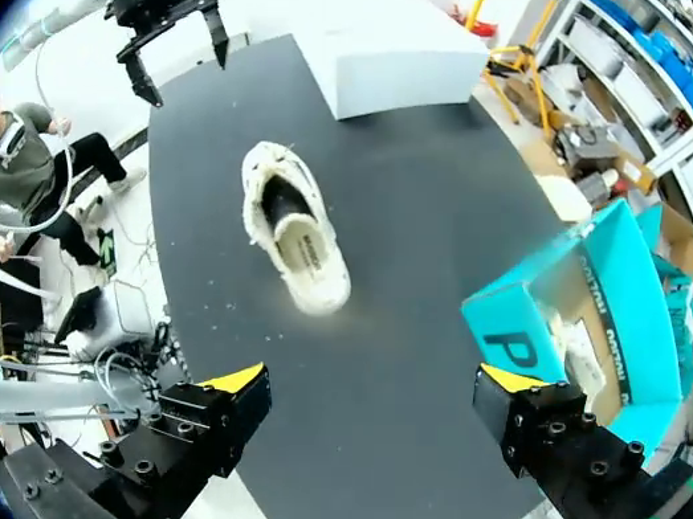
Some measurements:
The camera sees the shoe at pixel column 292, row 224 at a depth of 0.32 meters.
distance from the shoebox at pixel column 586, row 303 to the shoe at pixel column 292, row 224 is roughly 0.51 meters
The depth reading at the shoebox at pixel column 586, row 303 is 0.36 meters.
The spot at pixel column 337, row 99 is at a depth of 0.41 meters.
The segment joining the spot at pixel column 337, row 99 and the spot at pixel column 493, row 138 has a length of 0.31 meters.
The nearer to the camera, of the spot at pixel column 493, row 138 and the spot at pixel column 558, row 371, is the spot at pixel column 558, row 371.
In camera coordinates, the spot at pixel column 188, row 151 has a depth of 0.44 meters.
